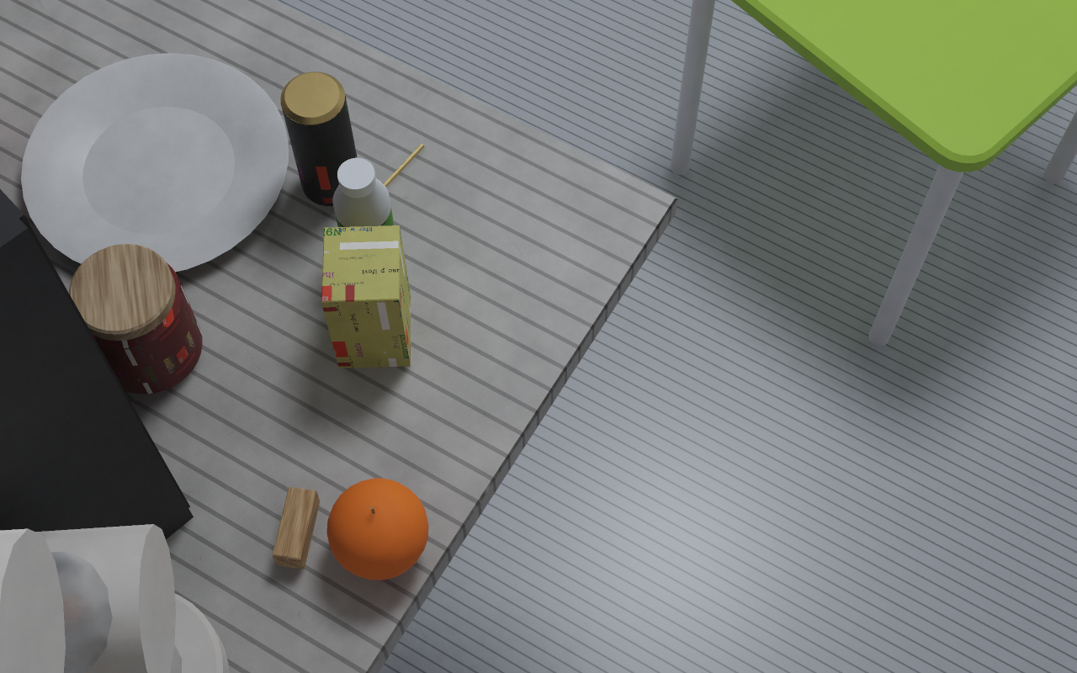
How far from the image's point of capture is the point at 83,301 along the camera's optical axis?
1.200m

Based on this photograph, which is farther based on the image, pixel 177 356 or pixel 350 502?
pixel 177 356

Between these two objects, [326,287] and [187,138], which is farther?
[187,138]

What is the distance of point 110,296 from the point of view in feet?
3.945

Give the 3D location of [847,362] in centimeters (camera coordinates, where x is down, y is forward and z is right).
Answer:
(3.6, 208.2, 41.8)

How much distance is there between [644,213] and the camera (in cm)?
136.5

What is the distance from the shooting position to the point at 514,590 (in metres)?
1.937

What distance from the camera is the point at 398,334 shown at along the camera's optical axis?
1.243 metres

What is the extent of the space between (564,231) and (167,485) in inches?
16.27

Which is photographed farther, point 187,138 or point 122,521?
point 187,138

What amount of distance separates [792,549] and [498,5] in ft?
3.139

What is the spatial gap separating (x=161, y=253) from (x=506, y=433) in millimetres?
343

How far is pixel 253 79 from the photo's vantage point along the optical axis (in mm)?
1432

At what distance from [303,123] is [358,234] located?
11.0 centimetres

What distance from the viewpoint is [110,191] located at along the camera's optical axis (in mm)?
1372

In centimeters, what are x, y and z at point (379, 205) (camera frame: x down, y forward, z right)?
(-10.7, 125.5, -13.0)

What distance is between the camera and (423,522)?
3.871ft
